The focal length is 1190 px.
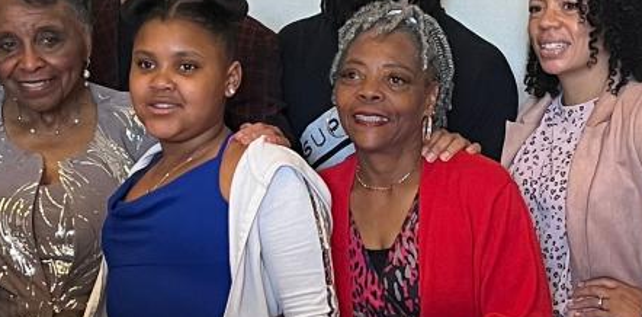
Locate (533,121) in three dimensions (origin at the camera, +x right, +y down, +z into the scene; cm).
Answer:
(48, -8, 267)

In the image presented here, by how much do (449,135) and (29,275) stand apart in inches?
37.4

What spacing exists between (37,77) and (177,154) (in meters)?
0.40

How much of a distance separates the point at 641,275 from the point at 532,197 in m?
0.29

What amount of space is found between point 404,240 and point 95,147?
74 centimetres

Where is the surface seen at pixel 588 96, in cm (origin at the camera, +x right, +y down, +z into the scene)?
(59, -14, 256)

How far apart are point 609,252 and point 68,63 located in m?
1.23

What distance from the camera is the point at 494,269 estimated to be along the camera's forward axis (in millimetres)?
2267

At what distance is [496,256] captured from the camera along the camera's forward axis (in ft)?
7.42

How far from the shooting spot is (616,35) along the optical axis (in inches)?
97.9

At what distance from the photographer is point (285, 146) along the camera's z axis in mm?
2347

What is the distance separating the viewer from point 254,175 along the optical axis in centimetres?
220

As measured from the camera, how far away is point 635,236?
96.5 inches

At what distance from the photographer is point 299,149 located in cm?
292

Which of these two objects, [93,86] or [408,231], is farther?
[93,86]

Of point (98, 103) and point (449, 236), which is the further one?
point (98, 103)

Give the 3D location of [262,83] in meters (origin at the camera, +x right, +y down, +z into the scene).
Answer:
(-0.14, -0.18, 2.94)

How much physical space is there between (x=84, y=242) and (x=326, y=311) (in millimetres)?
649

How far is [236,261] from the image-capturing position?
219 centimetres

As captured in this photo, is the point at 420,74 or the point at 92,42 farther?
the point at 92,42

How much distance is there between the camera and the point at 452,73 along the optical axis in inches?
97.2
